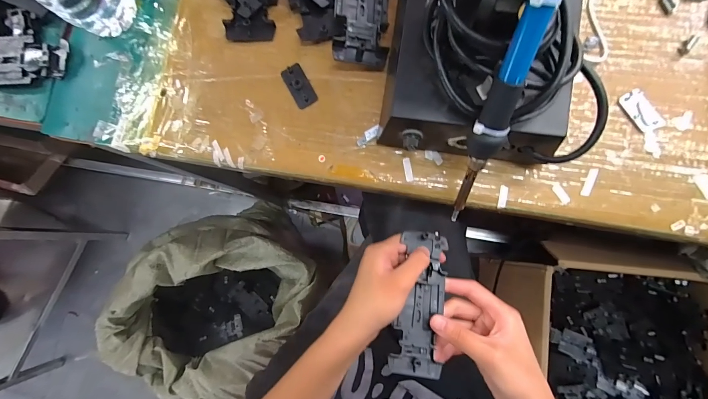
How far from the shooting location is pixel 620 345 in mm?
647

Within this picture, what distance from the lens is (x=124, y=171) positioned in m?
1.019

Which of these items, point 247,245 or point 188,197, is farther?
point 188,197

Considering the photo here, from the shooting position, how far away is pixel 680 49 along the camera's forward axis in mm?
262

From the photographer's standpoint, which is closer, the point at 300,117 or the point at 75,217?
the point at 300,117

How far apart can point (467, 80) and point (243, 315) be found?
0.709m

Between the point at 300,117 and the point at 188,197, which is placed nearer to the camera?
the point at 300,117

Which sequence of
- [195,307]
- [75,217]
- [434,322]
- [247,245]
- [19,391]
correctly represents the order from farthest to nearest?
1. [75,217]
2. [19,391]
3. [195,307]
4. [247,245]
5. [434,322]

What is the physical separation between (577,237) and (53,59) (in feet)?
2.856

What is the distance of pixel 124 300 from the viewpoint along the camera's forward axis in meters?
0.559

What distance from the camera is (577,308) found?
0.703 m

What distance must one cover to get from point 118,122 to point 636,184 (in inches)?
18.27

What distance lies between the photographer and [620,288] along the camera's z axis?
725 mm

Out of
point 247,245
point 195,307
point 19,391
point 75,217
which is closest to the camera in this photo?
point 247,245

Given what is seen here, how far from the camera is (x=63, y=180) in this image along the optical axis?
1.179m

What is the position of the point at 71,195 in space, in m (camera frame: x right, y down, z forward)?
(-1.080, -0.015, 1.226)

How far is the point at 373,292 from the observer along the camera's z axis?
285mm

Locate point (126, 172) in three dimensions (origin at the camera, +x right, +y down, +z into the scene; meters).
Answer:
(-0.727, -0.088, 1.022)

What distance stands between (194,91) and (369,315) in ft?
0.866

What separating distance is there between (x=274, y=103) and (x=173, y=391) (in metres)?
0.560

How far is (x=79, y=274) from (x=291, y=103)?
4.024 feet

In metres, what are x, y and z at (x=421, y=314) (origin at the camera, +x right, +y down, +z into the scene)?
(0.063, 0.107, 0.297)

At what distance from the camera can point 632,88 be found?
0.857 feet
